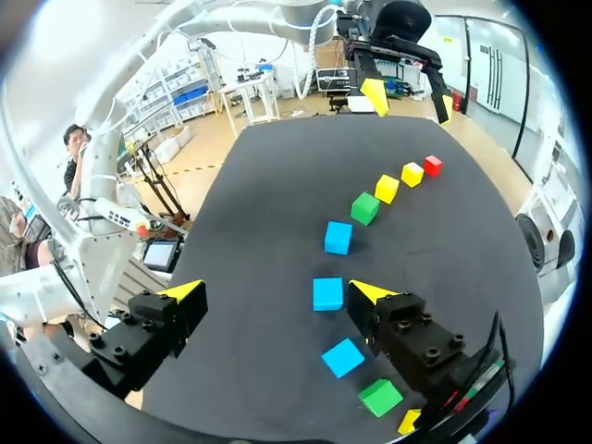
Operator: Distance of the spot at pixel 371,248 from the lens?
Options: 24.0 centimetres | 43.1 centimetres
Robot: 24.0 centimetres
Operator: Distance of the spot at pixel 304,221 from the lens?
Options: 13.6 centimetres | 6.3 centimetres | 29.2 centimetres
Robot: 29.2 centimetres
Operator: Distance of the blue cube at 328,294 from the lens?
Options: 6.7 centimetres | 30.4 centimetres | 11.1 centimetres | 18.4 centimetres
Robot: 18.4 centimetres
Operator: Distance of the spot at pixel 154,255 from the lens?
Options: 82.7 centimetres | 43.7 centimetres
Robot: 82.7 centimetres
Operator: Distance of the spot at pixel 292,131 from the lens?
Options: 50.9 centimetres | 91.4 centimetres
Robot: 50.9 centimetres
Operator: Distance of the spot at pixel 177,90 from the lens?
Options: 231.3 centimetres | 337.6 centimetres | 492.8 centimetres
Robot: 337.6 centimetres
